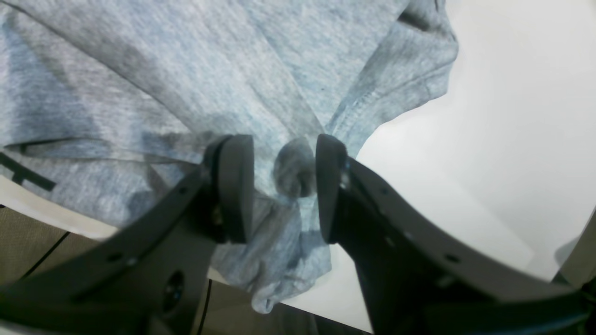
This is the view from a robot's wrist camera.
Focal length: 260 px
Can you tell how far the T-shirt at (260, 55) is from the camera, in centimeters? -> Approximately 13.1 cm
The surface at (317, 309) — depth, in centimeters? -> Approximately 22.3 cm
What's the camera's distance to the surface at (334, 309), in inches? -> Approximately 9.0 in
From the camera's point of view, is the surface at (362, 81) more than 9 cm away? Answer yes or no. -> Yes
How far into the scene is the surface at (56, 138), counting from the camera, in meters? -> Approximately 0.117 m
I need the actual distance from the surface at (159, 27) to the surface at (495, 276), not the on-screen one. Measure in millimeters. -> Approximately 157 mm
